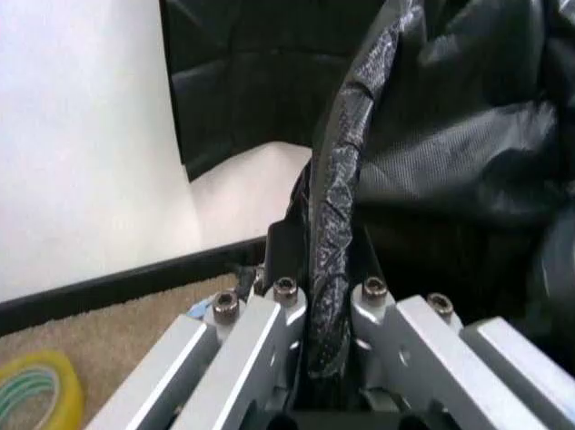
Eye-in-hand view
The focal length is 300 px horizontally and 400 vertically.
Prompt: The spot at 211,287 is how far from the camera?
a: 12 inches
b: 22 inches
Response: b

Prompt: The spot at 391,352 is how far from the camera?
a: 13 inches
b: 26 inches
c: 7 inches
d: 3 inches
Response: d

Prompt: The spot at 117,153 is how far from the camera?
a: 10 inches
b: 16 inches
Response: b

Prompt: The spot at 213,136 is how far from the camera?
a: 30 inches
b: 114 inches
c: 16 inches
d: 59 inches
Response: c

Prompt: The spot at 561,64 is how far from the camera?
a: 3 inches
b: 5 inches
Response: b

